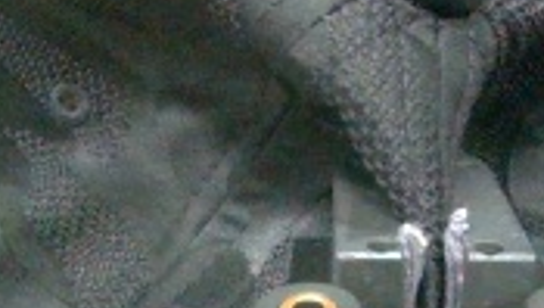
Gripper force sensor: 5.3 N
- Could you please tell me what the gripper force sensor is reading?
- The gripper force sensor is reading 5.3 N.
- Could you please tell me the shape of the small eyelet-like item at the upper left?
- The small eyelet-like item is round, like a ring.
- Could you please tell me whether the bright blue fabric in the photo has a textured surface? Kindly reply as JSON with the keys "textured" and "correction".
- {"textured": true, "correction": "The textured fabric-like material is dark grey, not bright blue."}
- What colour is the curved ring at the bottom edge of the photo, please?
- The curved ring at the bottom edge is orange.
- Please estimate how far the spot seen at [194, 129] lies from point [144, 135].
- 9 mm
